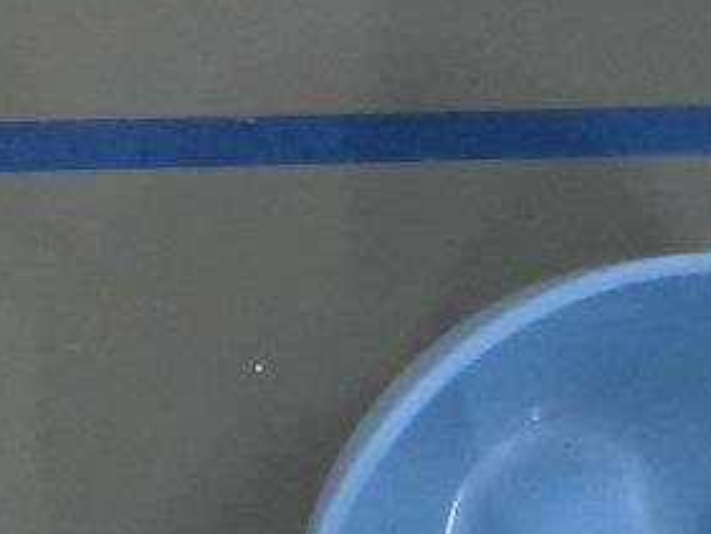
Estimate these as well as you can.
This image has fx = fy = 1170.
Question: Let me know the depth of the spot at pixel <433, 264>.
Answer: 24 centimetres

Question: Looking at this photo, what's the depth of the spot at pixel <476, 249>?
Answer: 24 centimetres

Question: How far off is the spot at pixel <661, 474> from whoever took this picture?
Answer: 25 centimetres

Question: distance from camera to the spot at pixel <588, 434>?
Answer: 24 centimetres

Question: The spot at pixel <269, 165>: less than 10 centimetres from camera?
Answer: No

